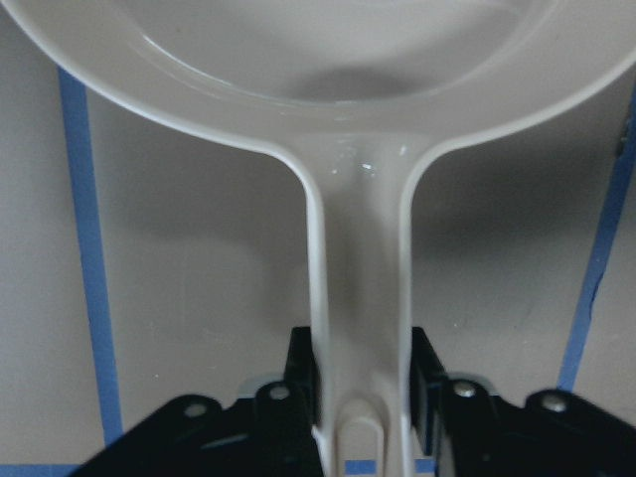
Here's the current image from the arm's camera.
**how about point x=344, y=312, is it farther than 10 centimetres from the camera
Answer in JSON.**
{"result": true}

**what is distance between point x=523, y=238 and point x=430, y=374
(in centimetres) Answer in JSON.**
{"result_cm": 12.2}

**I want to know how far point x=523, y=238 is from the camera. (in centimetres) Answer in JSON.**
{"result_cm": 22.1}

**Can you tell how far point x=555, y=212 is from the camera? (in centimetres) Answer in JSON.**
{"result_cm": 21.8}

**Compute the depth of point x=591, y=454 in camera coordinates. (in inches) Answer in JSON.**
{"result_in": 3.6}

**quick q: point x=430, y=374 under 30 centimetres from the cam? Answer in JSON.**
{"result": true}

